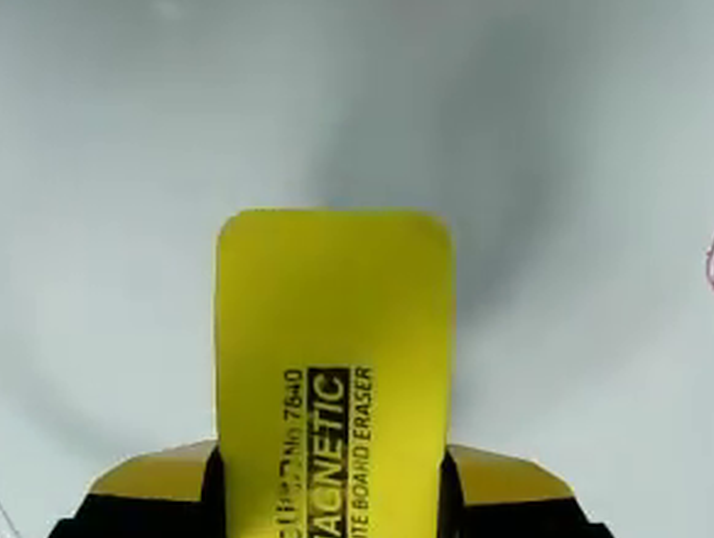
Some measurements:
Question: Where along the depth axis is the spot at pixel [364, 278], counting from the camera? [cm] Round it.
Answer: 10

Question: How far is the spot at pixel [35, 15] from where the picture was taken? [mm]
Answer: 188

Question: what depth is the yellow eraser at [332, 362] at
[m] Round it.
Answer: 0.09

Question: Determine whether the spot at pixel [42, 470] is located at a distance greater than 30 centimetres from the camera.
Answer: No

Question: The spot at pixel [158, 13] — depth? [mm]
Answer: 185

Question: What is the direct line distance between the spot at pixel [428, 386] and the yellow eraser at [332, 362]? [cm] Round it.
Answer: 2

